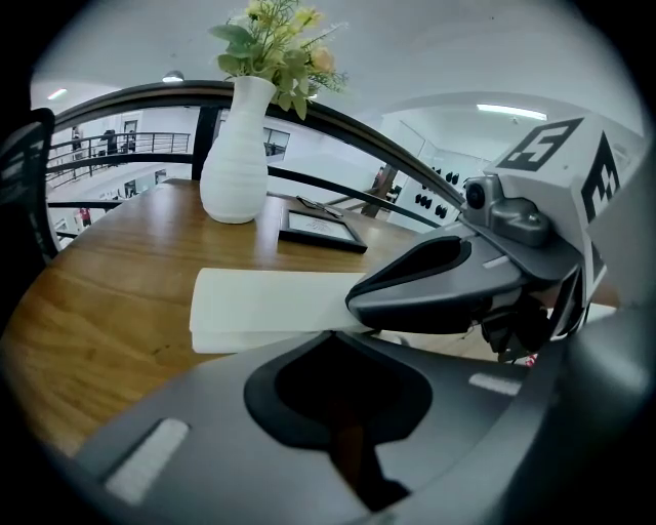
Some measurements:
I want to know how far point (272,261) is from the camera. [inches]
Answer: Depth: 6.8 inches.
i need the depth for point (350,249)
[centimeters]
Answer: Looks like 26.1 centimeters.
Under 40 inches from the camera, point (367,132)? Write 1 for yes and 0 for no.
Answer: 1
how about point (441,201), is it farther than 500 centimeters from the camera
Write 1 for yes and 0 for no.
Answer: 0
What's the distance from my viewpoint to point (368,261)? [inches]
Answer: The camera is 10.0 inches from point (368,261).
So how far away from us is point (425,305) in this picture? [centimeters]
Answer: Point (425,305) sits about 6.8 centimeters away.
